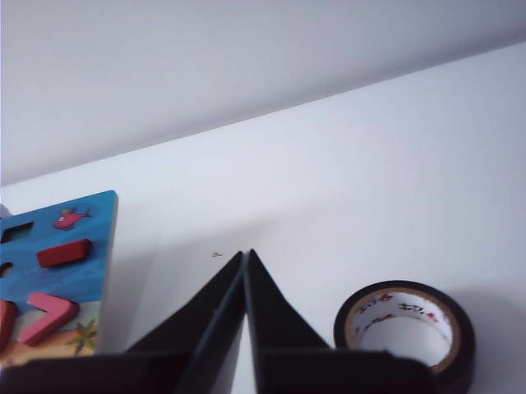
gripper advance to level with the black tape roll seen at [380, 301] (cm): 9
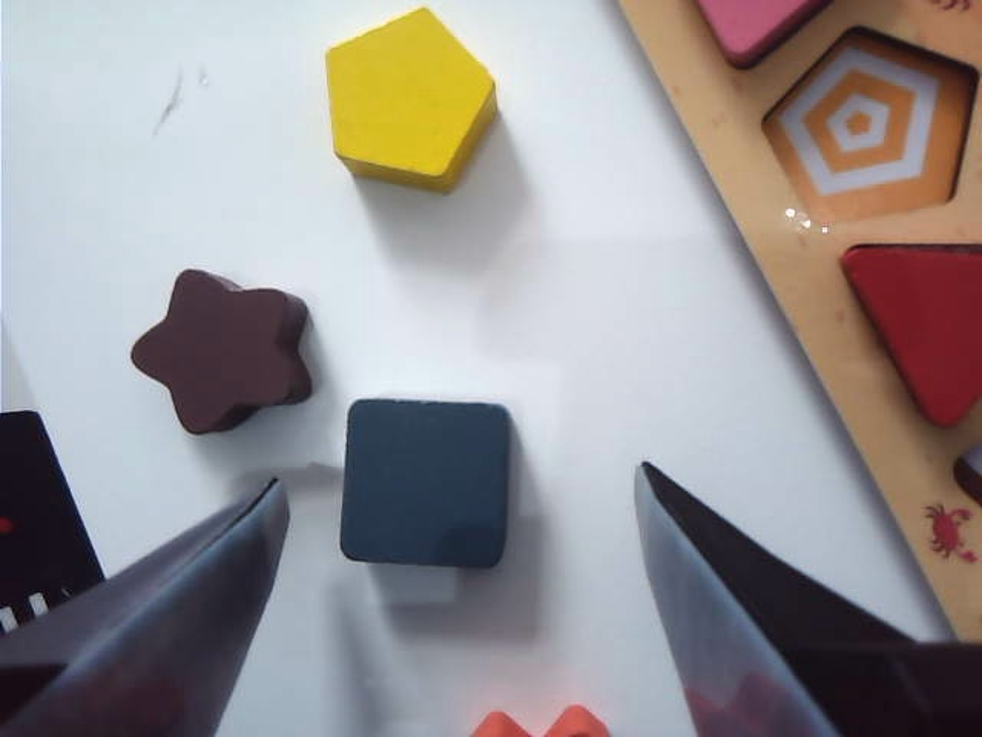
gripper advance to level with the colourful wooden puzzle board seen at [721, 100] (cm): 8
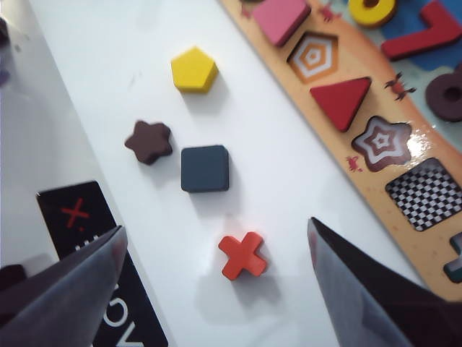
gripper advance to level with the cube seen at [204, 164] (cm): 14
